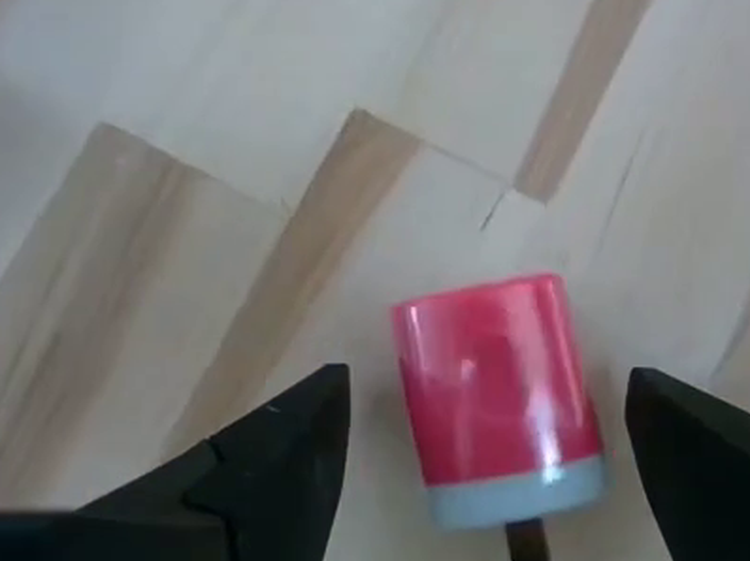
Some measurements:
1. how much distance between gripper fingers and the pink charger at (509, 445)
12 mm
